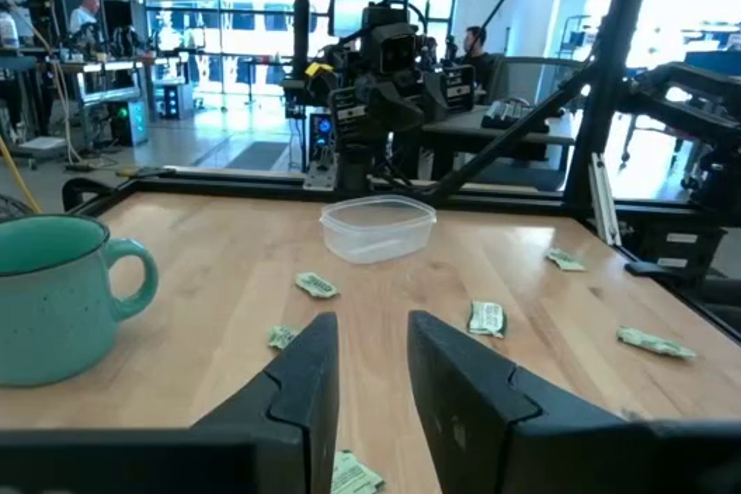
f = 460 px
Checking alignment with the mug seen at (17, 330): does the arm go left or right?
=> Easy: left.
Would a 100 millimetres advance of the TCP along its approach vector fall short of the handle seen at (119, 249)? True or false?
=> True
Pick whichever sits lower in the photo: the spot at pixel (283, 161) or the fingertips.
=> The fingertips are lower in the photo.
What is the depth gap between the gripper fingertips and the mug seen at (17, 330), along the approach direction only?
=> Close to 16.6 centimetres.
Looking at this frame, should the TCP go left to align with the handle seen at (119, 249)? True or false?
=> True
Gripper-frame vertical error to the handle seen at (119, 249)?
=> Go 7.2 centimetres down.
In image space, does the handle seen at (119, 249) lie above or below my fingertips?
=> In the frame, the handle seen at (119, 249) is above the fingertips.
